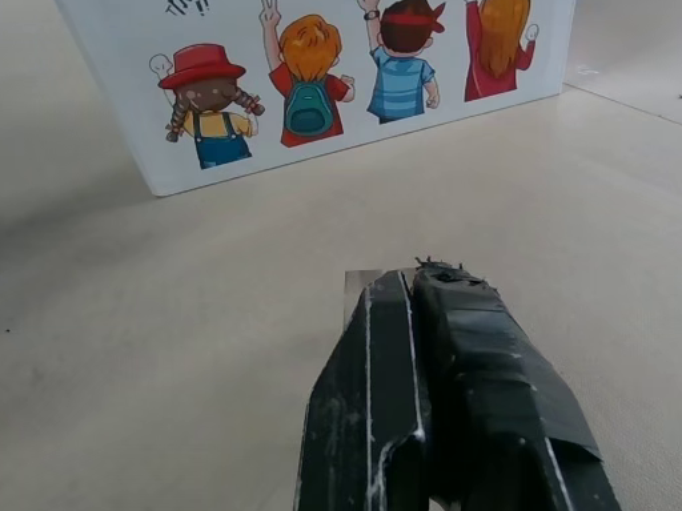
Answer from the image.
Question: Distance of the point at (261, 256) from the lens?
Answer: I'd say 17cm.

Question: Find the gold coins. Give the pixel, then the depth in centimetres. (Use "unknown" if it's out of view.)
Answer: unknown

